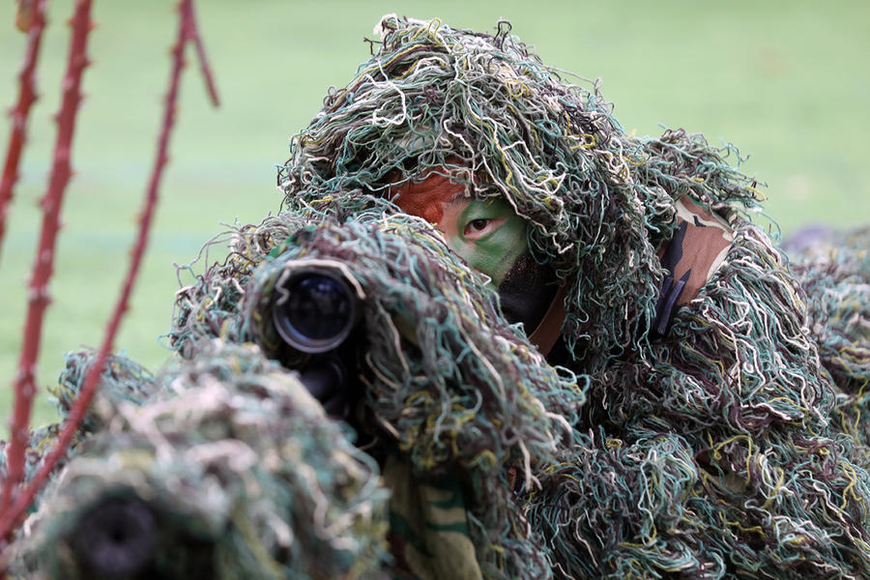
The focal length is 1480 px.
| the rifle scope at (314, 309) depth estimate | 982 millimeters |
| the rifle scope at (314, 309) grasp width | 58 millimeters |
